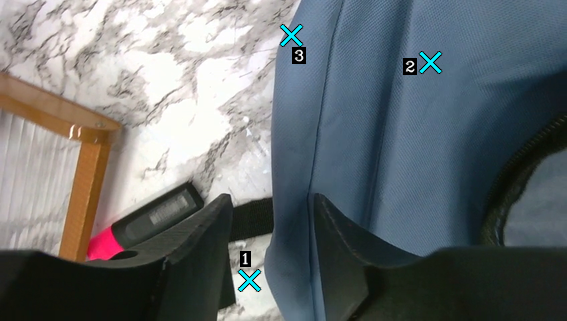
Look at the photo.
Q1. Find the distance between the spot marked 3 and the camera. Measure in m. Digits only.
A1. 0.135

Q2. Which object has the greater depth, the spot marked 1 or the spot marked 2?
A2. spot marked 1

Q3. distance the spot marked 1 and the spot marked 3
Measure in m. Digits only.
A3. 0.183

